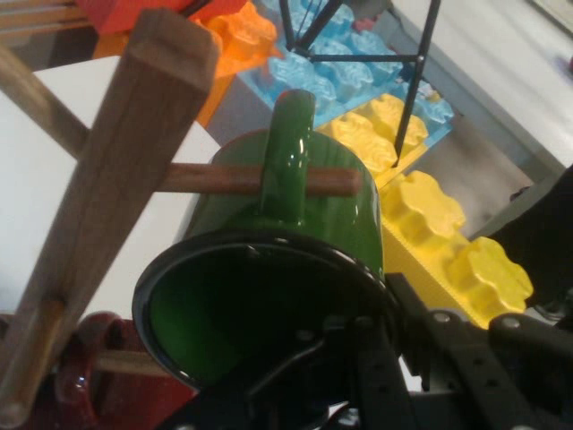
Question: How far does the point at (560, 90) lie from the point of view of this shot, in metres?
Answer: 1.566

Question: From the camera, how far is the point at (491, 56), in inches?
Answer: 55.7

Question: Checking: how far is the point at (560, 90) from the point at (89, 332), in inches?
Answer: 64.4

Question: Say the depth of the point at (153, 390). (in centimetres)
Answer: 27.4

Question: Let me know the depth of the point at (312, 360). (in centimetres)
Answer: 13.6

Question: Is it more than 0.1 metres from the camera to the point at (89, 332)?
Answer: yes

